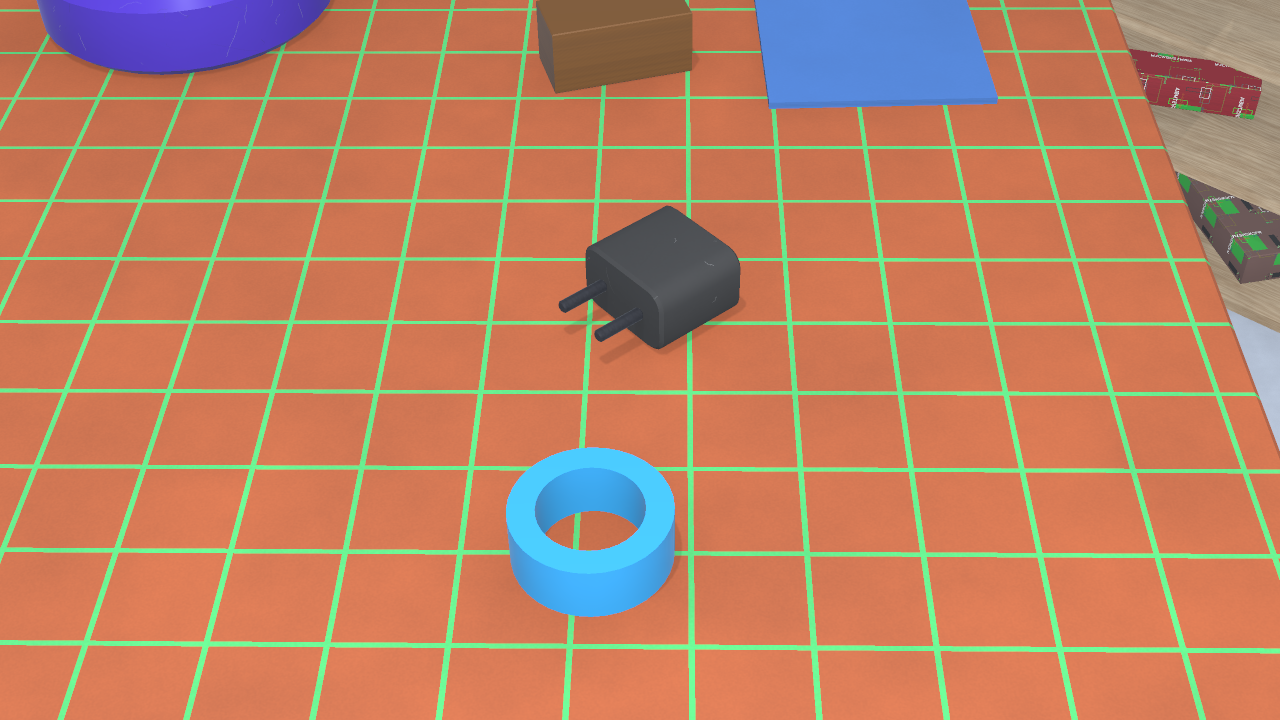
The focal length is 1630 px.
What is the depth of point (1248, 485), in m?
0.496
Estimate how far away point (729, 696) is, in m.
0.442
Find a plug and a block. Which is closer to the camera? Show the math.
Plug: pixel (659, 278), depth ≈ 53.2 cm
Block: pixel (612, 40), depth ≈ 64.8 cm
Comparison: 53.2 < 64.8
Closer: plug
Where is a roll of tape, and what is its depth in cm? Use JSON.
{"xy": [596, 571], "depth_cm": 45.0}
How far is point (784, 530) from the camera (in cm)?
48.5
